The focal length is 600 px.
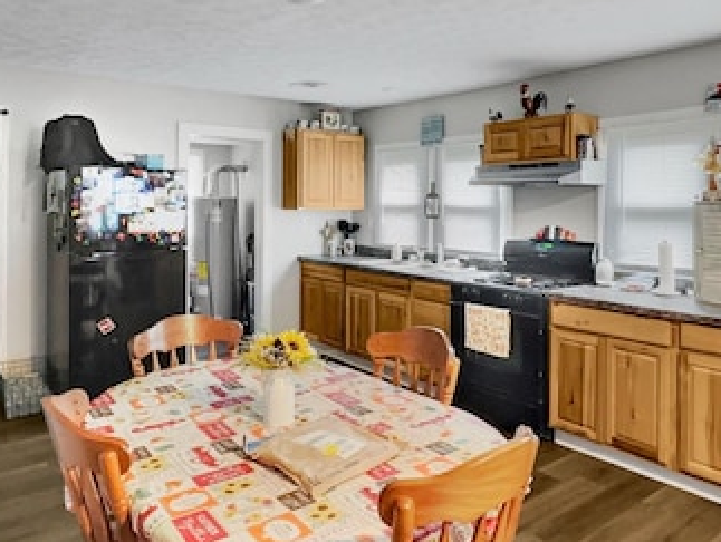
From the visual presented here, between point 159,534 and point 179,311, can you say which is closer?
point 159,534

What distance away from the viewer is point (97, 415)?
1.98m

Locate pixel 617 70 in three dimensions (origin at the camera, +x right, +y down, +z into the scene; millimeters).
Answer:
(1668, -1304, 3704)

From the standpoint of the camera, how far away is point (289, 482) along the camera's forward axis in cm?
151

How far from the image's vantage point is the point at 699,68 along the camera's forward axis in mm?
3288

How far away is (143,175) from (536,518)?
3172mm

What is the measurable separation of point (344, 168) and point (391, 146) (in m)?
0.49

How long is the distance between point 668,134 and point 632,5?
110cm

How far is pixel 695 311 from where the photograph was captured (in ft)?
9.56

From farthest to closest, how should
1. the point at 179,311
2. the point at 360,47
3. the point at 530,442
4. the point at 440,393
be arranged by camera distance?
1. the point at 179,311
2. the point at 360,47
3. the point at 440,393
4. the point at 530,442

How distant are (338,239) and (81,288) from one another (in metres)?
2.48

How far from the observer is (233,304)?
567 cm

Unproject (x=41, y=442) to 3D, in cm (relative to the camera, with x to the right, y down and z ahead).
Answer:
(-183, 98, 372)

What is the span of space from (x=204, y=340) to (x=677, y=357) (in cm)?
225

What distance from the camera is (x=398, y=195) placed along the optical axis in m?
5.55

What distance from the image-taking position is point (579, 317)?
11.0 feet

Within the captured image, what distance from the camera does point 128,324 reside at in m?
4.15

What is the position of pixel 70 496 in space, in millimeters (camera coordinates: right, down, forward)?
(-706, 547, 1586)

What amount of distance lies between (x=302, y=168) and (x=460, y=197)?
1.44m

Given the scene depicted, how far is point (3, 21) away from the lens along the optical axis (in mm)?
3185

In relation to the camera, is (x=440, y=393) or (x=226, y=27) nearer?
(x=440, y=393)

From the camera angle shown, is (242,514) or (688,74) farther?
(688,74)

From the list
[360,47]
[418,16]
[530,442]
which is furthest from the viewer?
[360,47]
